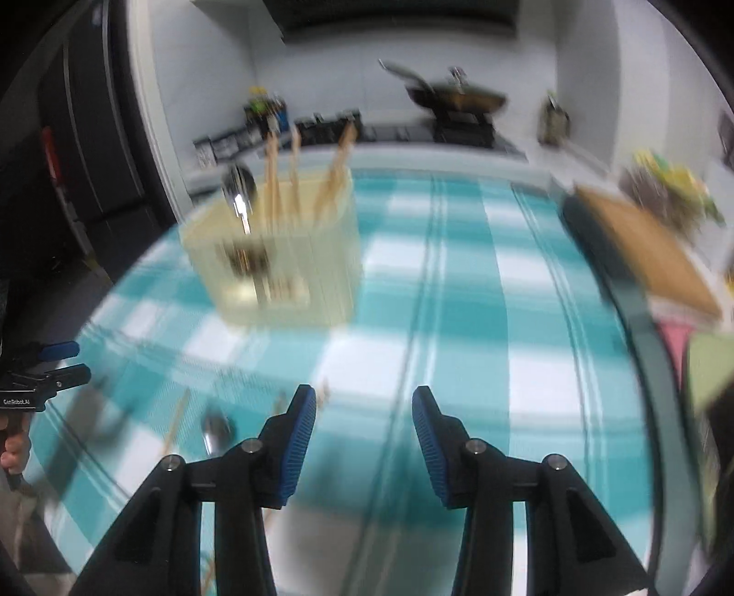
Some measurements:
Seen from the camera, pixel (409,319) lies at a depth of 11.7 in.
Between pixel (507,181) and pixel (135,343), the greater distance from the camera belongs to pixel (507,181).
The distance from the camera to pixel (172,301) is 14.2 in.
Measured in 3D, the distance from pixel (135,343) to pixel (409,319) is 15.0 in.
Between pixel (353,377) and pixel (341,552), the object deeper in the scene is pixel (353,377).
